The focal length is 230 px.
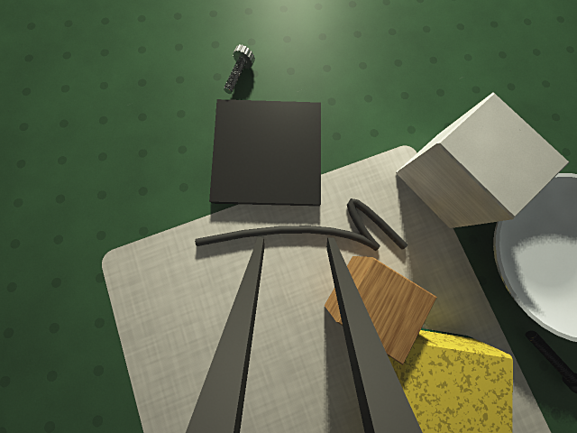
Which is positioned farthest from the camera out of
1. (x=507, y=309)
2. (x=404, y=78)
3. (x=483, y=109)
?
(x=404, y=78)

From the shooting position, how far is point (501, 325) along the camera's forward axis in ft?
0.62

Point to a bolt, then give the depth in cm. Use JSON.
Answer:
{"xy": [242, 61], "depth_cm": 20.9}

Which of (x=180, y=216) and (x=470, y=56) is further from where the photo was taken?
(x=470, y=56)

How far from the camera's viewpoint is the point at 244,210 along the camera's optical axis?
201 mm

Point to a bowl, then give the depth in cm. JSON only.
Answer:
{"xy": [544, 256], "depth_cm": 19.5}

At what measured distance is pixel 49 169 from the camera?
204 mm

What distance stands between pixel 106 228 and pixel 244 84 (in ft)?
0.58

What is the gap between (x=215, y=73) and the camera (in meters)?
0.22

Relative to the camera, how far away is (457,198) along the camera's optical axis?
169mm

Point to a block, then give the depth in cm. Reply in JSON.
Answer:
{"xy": [482, 166], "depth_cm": 14.8}

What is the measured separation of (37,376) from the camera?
0.586ft

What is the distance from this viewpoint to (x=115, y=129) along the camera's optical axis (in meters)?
0.21

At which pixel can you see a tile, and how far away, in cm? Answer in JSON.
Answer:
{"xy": [267, 153], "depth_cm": 20.0}

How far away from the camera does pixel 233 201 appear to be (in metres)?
0.19

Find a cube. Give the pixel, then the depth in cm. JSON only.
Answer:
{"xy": [388, 304], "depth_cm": 14.6}

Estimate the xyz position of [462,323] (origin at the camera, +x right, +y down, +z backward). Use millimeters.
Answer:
(142, 88, -190)

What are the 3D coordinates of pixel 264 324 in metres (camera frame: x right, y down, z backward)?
(-0.019, 0.087, -0.187)

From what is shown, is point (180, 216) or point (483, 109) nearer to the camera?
point (483, 109)

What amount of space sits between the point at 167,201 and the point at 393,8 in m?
0.29

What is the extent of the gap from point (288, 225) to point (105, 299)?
0.526 ft

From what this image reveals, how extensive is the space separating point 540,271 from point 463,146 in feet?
0.46

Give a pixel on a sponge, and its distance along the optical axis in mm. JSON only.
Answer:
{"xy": [457, 384], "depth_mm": 149}
